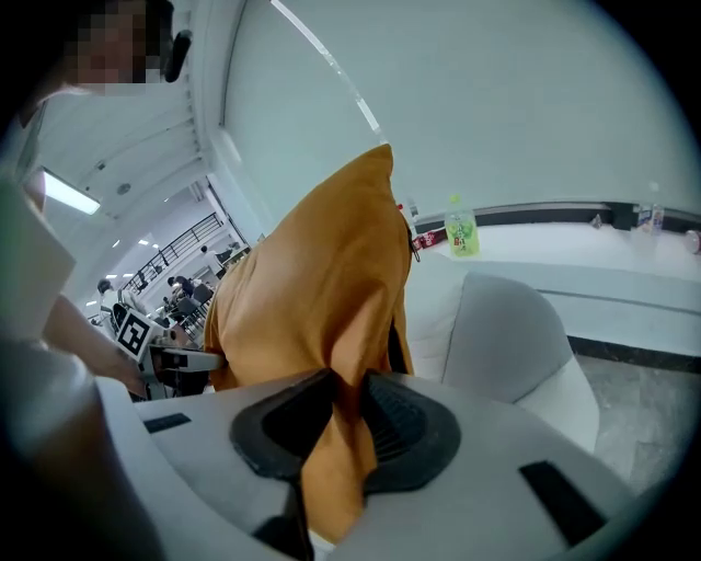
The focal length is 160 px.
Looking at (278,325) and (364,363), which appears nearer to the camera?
(364,363)

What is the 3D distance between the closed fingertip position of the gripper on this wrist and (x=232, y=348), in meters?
0.136

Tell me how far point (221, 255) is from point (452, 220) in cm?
343.5

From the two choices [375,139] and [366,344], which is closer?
[366,344]

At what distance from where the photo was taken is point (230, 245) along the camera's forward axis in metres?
2.795

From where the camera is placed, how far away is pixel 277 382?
76 mm

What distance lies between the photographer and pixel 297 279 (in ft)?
0.384

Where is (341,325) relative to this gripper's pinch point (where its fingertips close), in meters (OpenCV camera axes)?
(0.000, -0.026, 0.001)

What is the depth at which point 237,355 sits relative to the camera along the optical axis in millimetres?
151

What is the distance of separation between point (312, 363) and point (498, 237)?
0.704 meters

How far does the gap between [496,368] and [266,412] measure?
1.169 ft

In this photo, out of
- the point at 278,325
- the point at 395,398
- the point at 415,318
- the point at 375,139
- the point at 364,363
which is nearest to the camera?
the point at 395,398

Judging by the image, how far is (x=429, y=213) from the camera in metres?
0.673

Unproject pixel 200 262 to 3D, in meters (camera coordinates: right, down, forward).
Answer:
(-4.755, -0.729, 4.141)

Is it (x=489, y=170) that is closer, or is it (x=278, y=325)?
(x=278, y=325)

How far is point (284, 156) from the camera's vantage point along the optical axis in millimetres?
1029

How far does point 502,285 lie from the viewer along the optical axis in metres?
0.264

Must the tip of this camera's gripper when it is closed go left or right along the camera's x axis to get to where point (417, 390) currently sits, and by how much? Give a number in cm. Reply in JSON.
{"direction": "right", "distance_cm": 3.9}

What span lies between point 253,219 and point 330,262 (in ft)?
7.700

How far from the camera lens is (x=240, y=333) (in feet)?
0.483

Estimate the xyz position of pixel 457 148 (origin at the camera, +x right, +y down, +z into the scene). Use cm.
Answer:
(37.0, -48.0, 42.1)

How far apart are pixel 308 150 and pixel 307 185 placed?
276mm

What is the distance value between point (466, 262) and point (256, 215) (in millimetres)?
2128

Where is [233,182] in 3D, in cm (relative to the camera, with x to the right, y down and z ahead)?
(-145.3, -127.4, 159.5)

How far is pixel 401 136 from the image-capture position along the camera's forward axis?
51.3 centimetres

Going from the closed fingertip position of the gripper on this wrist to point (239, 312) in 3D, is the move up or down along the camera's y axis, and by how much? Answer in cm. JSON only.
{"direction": "up", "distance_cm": 2.5}

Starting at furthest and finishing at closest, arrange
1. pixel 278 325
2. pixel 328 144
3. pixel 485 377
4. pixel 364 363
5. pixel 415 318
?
pixel 328 144 > pixel 415 318 > pixel 485 377 > pixel 278 325 > pixel 364 363
